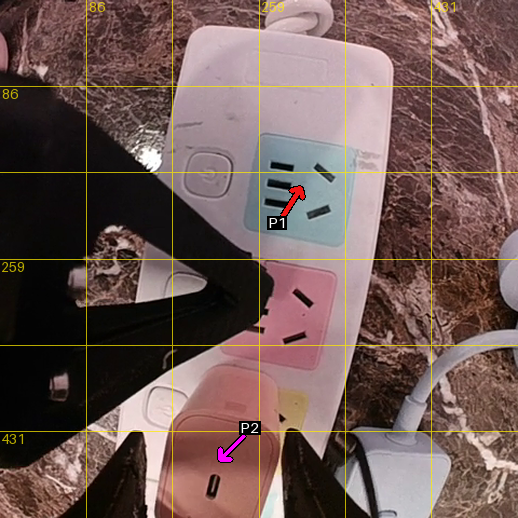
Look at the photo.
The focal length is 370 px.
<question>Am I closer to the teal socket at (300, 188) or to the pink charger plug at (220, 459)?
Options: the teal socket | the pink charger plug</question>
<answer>the pink charger plug</answer>
